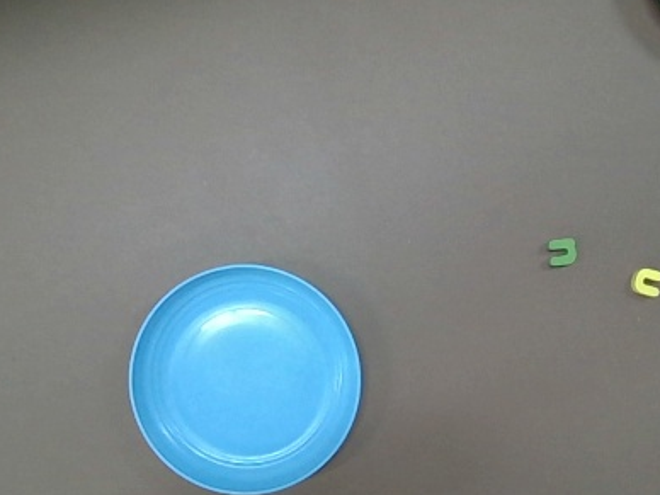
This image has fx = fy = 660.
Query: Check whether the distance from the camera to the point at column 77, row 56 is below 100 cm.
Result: yes
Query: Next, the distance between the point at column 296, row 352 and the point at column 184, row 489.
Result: 15.9 cm
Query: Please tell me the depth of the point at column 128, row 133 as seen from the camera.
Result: 59.2 cm
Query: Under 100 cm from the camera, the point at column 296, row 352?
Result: yes
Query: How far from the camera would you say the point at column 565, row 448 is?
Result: 58.2 cm
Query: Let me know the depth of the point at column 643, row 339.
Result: 59.2 cm
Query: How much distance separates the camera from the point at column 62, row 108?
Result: 59.2 cm
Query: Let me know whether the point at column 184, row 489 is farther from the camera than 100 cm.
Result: no
